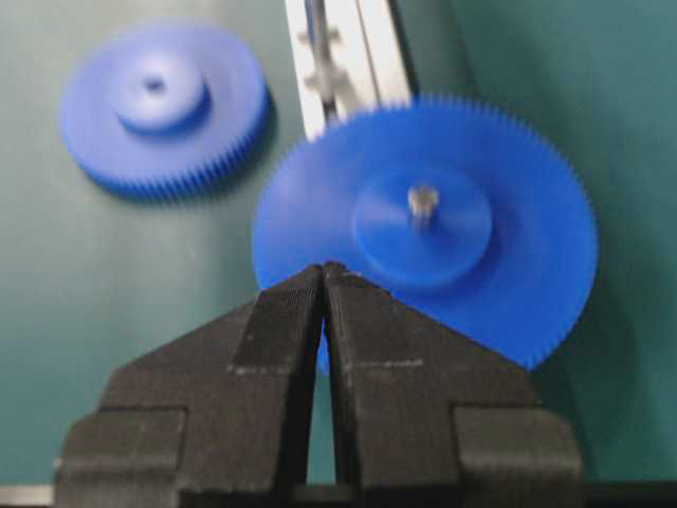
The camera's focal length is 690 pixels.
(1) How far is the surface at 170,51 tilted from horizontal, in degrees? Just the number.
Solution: 21
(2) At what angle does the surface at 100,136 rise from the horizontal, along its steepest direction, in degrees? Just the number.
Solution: 5
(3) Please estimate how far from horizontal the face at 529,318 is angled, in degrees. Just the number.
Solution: 1
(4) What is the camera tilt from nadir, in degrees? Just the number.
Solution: 28
